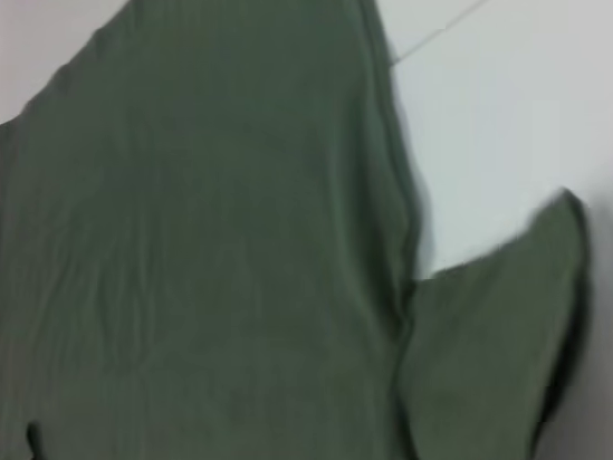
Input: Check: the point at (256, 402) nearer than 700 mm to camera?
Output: yep
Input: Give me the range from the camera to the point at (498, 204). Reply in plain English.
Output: Close to 313 mm.
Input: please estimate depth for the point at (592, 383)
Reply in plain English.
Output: About 262 mm from the camera.
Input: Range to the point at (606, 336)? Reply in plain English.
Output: Looks like 263 mm.
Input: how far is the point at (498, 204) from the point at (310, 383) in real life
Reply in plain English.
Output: Around 135 mm, point to point.
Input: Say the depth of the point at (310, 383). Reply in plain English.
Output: It's roughly 359 mm from the lens.
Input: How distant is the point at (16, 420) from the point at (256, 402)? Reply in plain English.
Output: It's about 296 mm.
